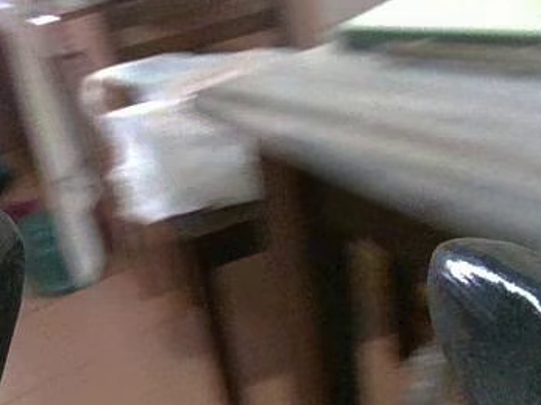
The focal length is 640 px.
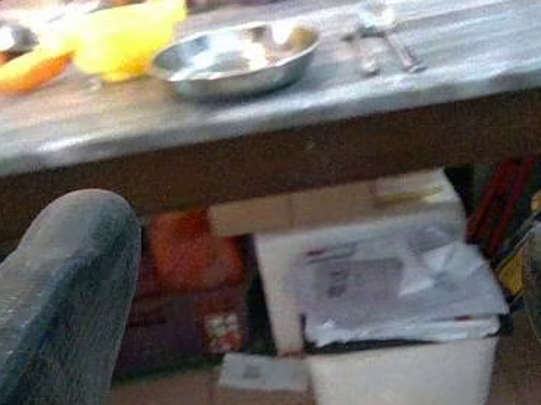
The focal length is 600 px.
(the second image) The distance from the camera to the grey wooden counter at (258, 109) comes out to 49.4 centimetres.
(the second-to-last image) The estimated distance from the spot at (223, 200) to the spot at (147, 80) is 22.9 centimetres.
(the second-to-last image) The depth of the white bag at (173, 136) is 87.5 centimetres.
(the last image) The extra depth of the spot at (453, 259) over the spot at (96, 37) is 38.9 centimetres.
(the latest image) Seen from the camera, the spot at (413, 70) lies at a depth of 51.3 centimetres.
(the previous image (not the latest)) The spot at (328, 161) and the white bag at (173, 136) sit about 47.6 centimetres from each other.
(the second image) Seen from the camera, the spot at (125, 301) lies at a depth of 9.6 centimetres.
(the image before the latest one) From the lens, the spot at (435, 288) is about 10.2 centimetres away.
